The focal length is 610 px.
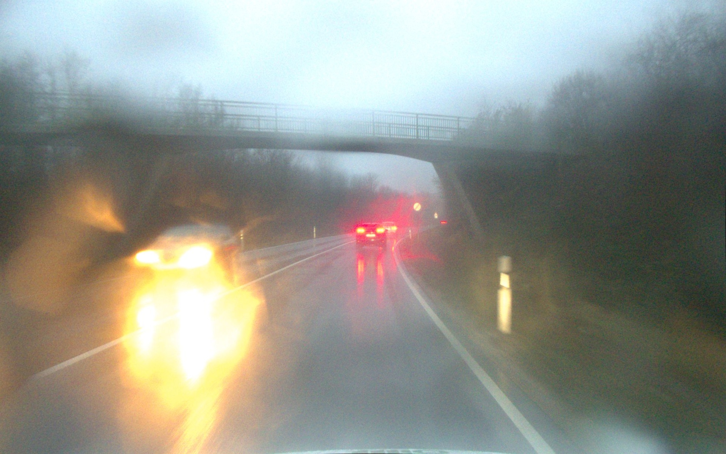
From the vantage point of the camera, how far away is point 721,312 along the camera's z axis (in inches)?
437

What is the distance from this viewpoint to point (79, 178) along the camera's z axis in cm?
3270

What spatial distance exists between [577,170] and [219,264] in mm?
11654

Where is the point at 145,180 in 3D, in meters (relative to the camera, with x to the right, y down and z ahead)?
(-9.88, -1.82, 26.91)

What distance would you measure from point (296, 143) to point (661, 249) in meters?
19.0

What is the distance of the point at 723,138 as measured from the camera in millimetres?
10829

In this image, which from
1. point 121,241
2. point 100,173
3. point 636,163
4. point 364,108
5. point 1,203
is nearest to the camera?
point 636,163

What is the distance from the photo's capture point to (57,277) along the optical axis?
16289 millimetres

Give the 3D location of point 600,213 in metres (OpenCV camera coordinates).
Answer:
(6.71, -0.26, 17.72)

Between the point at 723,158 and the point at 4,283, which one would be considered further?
the point at 4,283

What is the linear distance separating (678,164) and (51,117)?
85.0ft

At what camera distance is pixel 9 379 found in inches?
223

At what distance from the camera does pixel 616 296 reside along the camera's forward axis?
1403 centimetres

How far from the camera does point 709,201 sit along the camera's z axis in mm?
11227

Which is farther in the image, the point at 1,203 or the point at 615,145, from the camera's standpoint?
the point at 1,203

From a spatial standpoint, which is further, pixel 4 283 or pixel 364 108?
pixel 364 108

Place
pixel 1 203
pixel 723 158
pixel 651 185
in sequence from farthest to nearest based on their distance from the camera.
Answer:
pixel 1 203, pixel 651 185, pixel 723 158

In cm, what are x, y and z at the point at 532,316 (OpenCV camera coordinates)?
(258, 141, 964)

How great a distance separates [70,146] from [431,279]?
1752 centimetres

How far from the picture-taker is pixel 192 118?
2977 cm

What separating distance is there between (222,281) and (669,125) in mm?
11358

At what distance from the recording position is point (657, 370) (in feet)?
23.0

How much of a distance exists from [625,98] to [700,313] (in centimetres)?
636
